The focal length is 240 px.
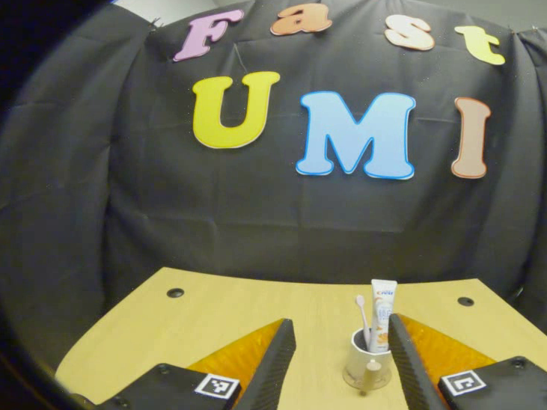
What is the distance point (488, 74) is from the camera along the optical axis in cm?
49.2

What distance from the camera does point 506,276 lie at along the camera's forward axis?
1.815 ft

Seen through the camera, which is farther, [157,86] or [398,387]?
[157,86]

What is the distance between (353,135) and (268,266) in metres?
0.561

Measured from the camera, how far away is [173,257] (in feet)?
2.867

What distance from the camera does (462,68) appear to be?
51.7 cm

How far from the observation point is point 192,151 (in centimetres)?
77.4

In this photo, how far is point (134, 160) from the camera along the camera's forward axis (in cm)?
80.2

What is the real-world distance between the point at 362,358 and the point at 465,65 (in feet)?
3.424

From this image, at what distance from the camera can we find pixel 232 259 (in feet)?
2.713

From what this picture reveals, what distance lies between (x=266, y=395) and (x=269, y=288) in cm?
67.0

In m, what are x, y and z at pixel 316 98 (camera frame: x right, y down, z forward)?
(0.109, -0.367, 0.652)

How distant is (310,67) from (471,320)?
987 mm

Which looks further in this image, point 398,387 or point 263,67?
point 263,67

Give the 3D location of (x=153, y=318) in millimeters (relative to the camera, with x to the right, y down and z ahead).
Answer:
(-345, 322, 518)

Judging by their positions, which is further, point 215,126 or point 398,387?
point 215,126

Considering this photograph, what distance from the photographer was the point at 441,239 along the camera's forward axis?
67.5 cm

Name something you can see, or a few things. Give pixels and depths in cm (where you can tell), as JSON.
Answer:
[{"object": "round coaster", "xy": [368, 385]}, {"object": "yellow table", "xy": [191, 325], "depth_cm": 50.6}, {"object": "toothpaste tube", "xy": [383, 314]}]
